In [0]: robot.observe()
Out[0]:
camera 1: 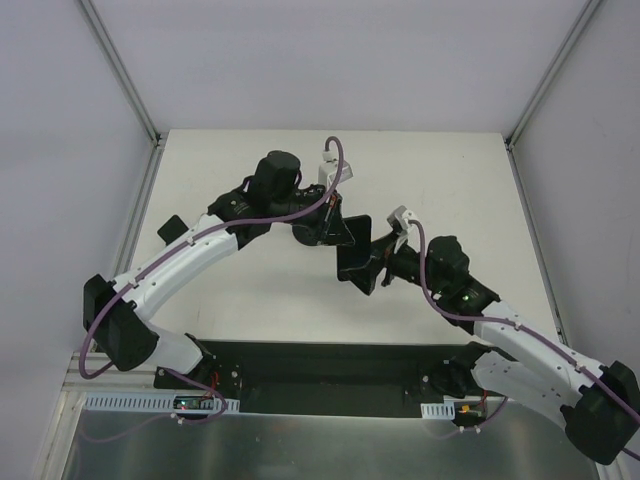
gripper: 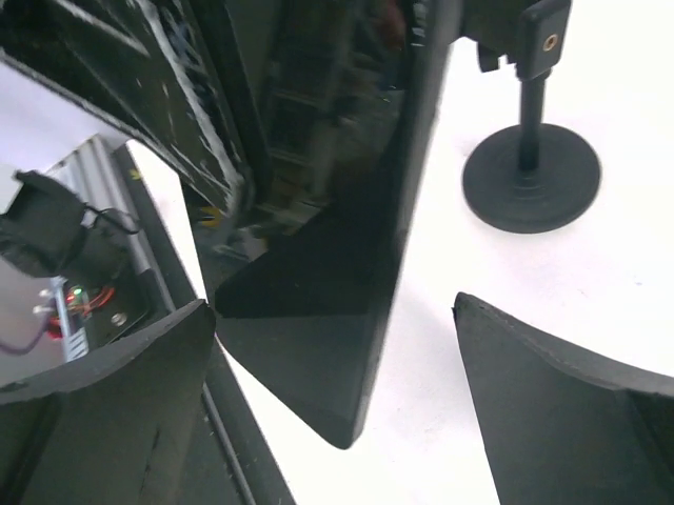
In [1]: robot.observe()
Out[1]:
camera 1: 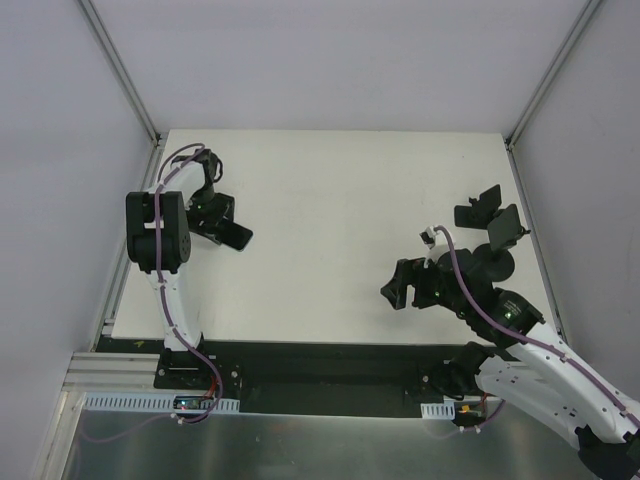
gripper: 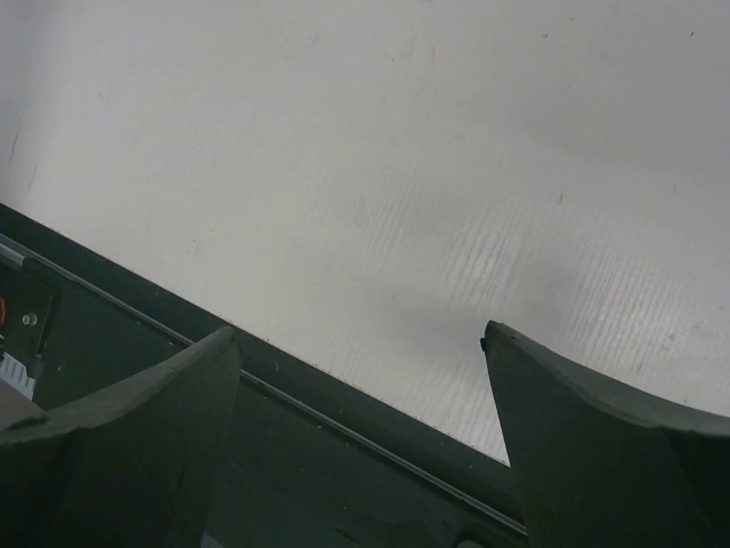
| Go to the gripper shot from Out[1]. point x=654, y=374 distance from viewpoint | 9.7 inches. |
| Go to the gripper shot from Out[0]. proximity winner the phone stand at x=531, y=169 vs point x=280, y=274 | Point x=280, y=274. |
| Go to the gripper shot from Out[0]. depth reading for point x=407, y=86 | 2.7 inches. |
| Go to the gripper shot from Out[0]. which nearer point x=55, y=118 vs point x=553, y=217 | Point x=553, y=217. |
